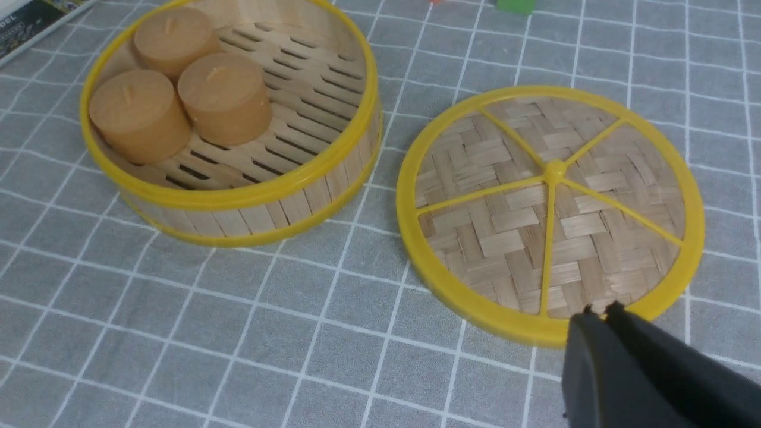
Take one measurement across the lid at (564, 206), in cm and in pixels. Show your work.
Real span ≈ 21.5 cm
Edges: (410, 252), (689, 170)
Span in pixels = √((689 - 410)² + (252 - 170)²) = 291 px
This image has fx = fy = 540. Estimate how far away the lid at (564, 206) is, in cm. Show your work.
Distance = focal length · real span / span in pixels = 540 · 21.5 / 291 = 39.9 cm
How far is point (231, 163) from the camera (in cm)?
41.1
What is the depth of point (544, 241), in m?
0.37
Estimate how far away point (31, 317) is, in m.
0.40
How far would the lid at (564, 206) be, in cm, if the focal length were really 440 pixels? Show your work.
Distance = focal length · real span / span in pixels = 440 · 21.5 / 291 = 32.5 cm
